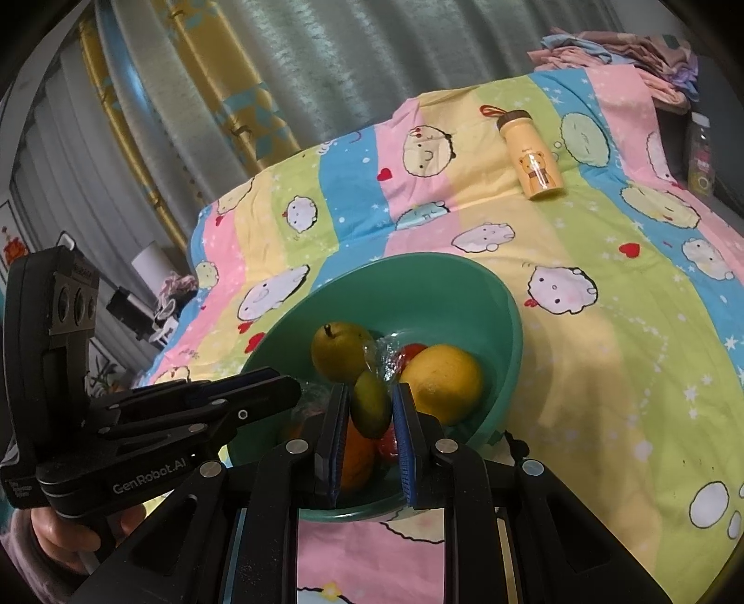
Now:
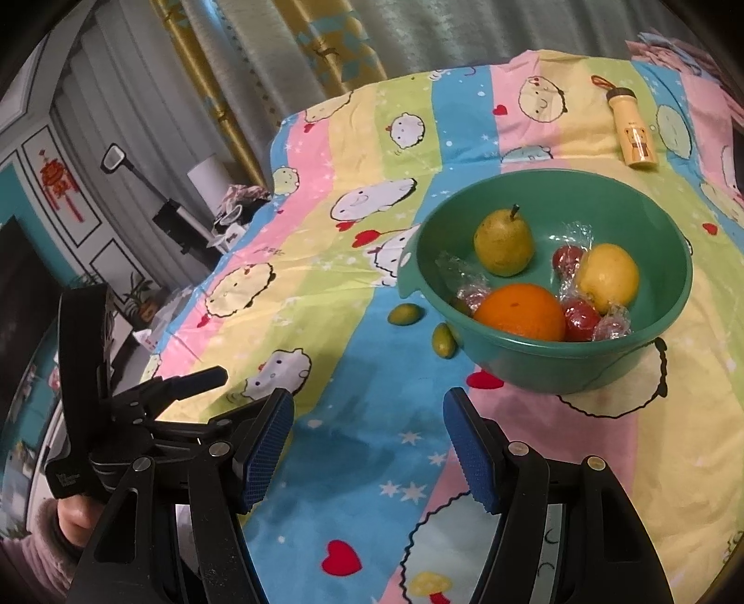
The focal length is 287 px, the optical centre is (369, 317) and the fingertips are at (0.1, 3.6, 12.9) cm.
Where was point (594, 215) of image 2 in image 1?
[444, 300]
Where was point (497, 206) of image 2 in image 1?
[337, 312]
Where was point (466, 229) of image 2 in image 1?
[306, 344]
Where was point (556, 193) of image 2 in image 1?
[400, 283]
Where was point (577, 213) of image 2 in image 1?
[428, 300]
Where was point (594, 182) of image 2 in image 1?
[437, 265]
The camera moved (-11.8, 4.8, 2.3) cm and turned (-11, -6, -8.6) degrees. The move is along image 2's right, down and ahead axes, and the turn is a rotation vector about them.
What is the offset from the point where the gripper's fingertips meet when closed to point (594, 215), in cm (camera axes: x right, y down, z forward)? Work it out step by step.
Match in image 1: (444, 300)
Lens distortion: too large to triangulate
Estimated depth ≈ 18.8 cm
Right of the camera ≈ 20.4 cm
Down from the camera ≈ -9.3 cm
From the fingertips = (right, down, depth) − fingertips = (20.4, -9.3, 18.8) − (0.1, 3.6, 12.9) = (20.3, -12.9, 5.9) cm
Between the fingers? no
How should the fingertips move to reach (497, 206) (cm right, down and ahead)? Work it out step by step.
Match in image 1: (337, 312)
Lens distortion: too large to triangulate
Estimated depth ≈ 23.7 cm
Right of the camera ≈ 12.0 cm
Down from the camera ≈ -10.5 cm
From the fingertips = (right, down, depth) − fingertips = (12.0, -10.5, 23.7) − (0.1, 3.6, 12.9) = (11.9, -14.1, 10.8) cm
Between the fingers? no
